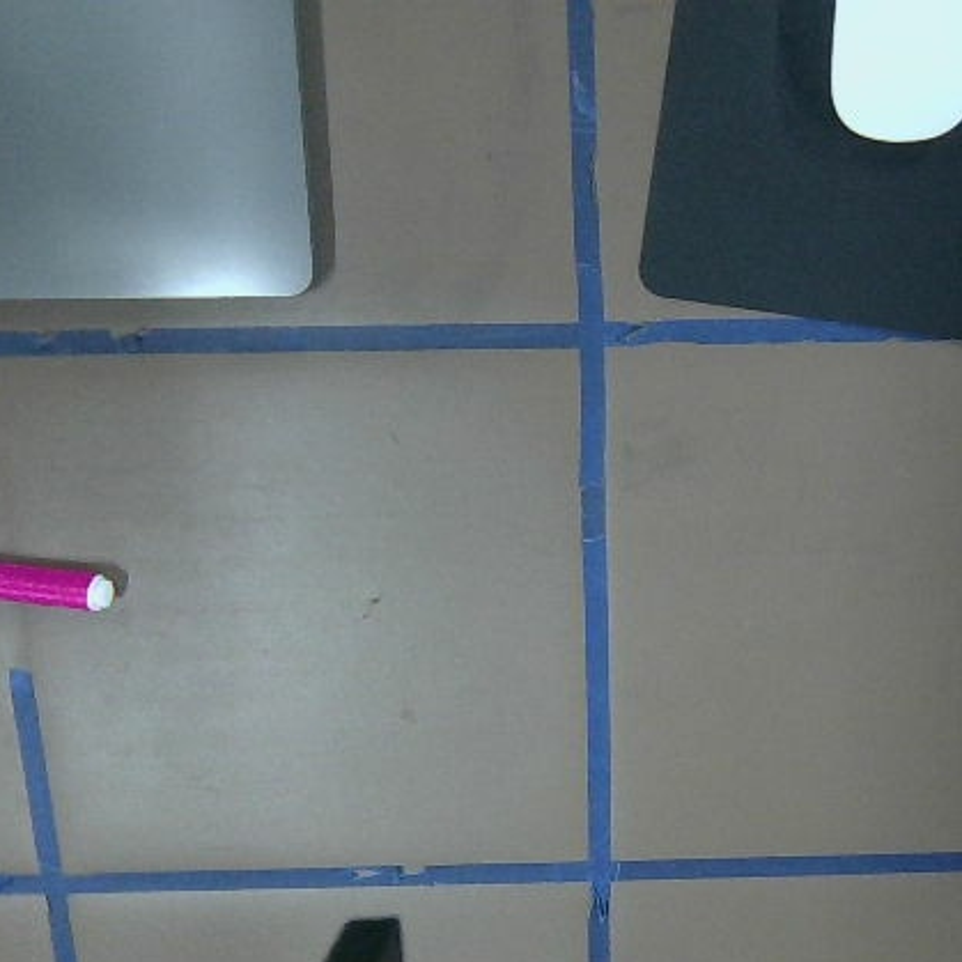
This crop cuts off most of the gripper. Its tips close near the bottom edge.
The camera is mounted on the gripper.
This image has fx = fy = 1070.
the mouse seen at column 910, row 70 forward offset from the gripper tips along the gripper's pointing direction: 0.264 m.
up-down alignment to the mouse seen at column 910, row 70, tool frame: Up 0.210 m.
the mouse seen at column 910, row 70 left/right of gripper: Right.
